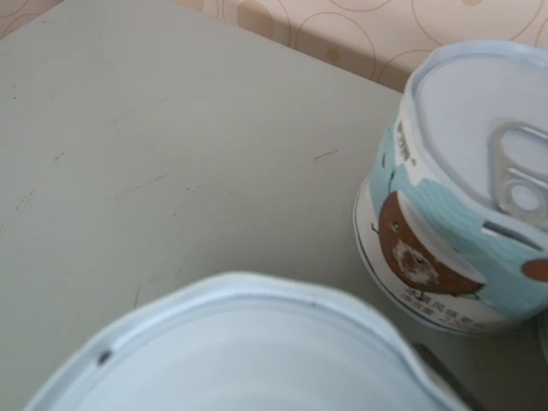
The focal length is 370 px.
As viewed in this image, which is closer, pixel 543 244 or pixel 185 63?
pixel 543 244

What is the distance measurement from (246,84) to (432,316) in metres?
0.131

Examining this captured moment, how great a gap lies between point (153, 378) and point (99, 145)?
13.4cm

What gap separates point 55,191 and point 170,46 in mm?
100

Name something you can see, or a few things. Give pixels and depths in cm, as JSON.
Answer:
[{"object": "counter", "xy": [20, 173], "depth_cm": 15.5}]

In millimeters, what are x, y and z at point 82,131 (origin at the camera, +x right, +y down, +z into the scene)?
(-91, -33, 168)

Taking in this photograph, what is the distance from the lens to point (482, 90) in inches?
4.42

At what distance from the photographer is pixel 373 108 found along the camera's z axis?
0.622 ft

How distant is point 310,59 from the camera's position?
0.205 metres

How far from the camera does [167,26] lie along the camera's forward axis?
210mm

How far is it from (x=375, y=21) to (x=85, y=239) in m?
0.349

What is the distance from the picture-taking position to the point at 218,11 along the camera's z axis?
0.469 meters

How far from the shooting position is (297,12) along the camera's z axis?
410 millimetres

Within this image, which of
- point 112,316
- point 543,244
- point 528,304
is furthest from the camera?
point 112,316

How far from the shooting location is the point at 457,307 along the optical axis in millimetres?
125

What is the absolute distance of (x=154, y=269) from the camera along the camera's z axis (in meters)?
0.141

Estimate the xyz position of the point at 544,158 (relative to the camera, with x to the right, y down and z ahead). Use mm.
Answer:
(73, -13, 102)

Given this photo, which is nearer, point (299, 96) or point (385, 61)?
point (299, 96)
